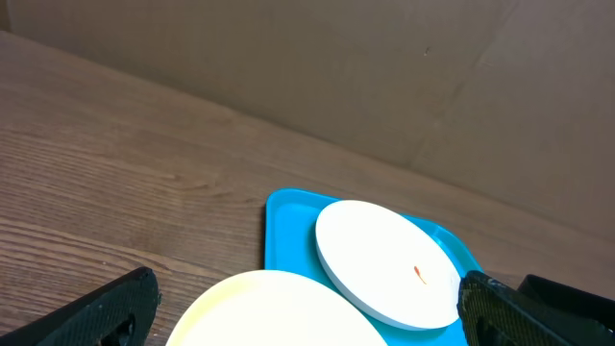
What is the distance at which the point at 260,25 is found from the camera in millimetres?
516

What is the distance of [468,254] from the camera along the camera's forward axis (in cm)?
43.8

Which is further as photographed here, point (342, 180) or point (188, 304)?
point (342, 180)

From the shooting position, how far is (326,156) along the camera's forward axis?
57.2cm

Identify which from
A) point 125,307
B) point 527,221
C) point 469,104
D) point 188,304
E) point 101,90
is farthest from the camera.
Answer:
point 527,221

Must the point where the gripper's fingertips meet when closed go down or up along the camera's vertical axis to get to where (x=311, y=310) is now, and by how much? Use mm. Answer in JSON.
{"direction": "down", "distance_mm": 81}

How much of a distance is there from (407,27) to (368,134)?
20.3cm

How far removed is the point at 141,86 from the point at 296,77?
26.5 cm

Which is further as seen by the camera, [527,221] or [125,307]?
[527,221]

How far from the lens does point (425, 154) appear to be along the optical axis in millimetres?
658

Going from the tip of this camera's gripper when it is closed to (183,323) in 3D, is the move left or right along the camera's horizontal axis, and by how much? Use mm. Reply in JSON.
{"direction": "left", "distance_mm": 77}

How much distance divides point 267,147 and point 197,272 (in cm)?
27.4

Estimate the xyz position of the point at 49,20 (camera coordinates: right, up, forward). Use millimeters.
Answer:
(-430, 254, 512)

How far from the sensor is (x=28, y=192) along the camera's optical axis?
0.278 meters

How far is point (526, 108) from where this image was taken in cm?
60.6

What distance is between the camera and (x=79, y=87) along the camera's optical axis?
0.451 m

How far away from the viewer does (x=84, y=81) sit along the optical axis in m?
0.471

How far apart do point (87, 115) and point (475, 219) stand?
651 millimetres

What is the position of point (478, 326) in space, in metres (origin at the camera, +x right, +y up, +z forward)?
(0.047, -0.042, 0.086)

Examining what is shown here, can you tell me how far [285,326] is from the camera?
9.84 inches

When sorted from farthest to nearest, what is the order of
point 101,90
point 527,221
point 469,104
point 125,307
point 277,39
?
point 527,221 → point 469,104 → point 277,39 → point 101,90 → point 125,307

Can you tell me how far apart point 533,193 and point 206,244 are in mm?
748

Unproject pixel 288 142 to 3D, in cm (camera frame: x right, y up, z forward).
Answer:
(-3.6, 5.6, 55.9)

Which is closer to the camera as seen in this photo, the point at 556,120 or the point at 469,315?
the point at 469,315

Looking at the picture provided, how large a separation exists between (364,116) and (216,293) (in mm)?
467

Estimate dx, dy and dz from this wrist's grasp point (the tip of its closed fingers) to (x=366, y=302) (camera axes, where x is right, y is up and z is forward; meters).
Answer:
(0.055, -0.087, 0.197)

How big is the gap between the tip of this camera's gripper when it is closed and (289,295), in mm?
178
